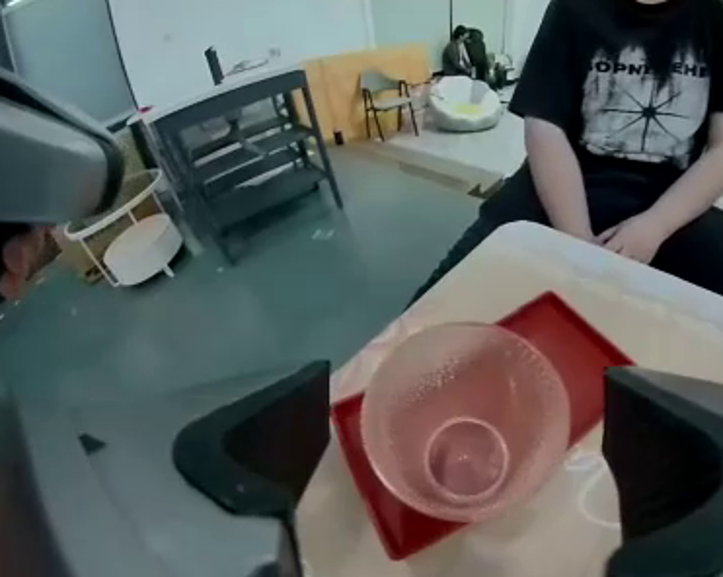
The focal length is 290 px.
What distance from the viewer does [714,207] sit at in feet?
0.871

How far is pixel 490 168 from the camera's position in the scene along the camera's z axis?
2.061m

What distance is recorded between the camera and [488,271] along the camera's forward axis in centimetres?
26.5

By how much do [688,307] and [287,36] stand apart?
10.265ft

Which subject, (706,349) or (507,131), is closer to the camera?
(706,349)

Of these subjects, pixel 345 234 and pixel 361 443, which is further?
pixel 345 234

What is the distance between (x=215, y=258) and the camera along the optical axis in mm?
1597

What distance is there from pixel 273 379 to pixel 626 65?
1.985ft

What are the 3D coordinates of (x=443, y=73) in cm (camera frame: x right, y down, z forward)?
(94.3, -290.0, 319.0)

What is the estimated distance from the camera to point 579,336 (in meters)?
0.189

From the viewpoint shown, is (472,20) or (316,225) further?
(472,20)

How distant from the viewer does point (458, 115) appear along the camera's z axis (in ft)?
8.572

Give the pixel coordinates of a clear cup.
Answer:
(462, 425)

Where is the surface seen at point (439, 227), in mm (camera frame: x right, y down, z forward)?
(366, -290, 1361)

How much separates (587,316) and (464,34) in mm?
4130

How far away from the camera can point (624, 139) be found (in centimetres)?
32.8

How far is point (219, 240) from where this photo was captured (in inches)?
60.67

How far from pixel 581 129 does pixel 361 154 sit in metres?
2.077
